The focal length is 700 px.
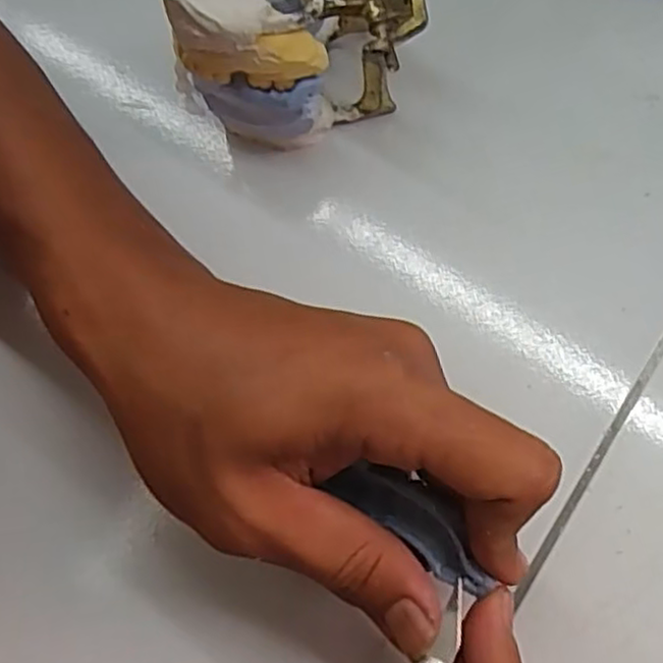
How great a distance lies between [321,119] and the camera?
30.2 centimetres

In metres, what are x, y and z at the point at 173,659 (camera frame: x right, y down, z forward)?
(-0.051, 0.111, 0.263)

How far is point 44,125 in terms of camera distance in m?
0.263

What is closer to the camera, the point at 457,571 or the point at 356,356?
the point at 356,356

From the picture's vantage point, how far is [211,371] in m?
0.207

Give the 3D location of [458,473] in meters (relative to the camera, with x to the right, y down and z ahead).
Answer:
(0.036, 0.038, 0.195)

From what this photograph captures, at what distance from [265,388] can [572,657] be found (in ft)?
0.469

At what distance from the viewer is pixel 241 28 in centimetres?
25.2

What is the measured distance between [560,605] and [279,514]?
0.111 m

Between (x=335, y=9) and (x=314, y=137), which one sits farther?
(x=314, y=137)

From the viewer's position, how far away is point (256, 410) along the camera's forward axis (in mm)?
201

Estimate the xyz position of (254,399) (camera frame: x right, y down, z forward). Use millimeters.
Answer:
(-20, 18, 202)

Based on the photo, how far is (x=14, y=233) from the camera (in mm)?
234

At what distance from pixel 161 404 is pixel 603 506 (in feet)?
0.523

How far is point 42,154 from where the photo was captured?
9.89 inches

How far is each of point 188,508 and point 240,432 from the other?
1.18 inches

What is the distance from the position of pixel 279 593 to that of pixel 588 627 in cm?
10.8

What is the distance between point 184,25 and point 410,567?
0.200 meters

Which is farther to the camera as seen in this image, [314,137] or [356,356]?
[314,137]

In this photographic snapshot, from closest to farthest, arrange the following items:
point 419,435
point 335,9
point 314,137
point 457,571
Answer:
point 419,435 → point 457,571 → point 335,9 → point 314,137

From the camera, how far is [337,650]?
25.5 cm

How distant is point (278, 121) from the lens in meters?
0.289

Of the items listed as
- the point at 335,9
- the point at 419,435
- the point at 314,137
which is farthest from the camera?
the point at 314,137
